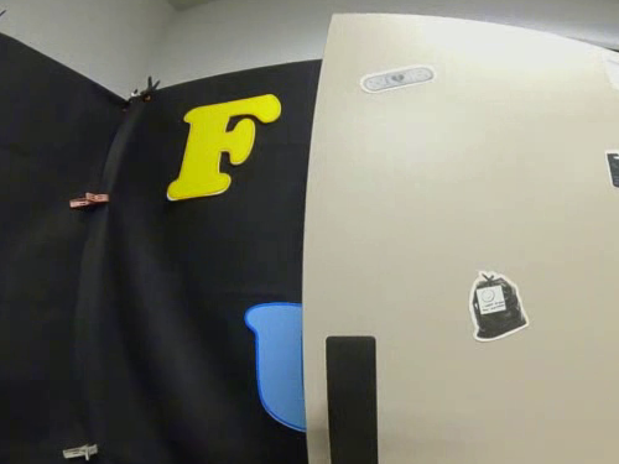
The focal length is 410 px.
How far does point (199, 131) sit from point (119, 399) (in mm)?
766

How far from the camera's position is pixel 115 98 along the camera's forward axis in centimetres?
110.3

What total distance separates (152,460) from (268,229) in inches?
26.81

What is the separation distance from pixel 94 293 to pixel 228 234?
0.390 metres

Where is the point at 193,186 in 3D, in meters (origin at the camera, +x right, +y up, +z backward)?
(-0.284, 0.137, -0.964)

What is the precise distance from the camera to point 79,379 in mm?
825

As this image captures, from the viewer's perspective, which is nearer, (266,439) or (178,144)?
(266,439)

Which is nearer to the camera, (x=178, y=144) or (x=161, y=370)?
(x=161, y=370)

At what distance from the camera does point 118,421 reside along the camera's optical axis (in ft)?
2.656

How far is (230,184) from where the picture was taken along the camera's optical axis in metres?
0.941

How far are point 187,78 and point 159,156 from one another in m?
0.330

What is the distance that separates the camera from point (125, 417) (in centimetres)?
81.6

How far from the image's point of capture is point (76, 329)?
86.2 cm

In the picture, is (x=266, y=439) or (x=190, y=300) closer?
(x=266, y=439)

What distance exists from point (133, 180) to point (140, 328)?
0.438 metres

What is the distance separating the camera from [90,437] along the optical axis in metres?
0.779

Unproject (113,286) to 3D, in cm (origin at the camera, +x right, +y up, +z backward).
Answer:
(-49.5, -11.8, -92.3)

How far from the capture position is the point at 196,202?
0.950 m

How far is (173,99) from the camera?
1090 millimetres

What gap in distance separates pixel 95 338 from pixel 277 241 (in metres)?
0.529

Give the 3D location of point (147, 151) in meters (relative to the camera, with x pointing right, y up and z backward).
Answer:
(-0.447, 0.270, -1.035)
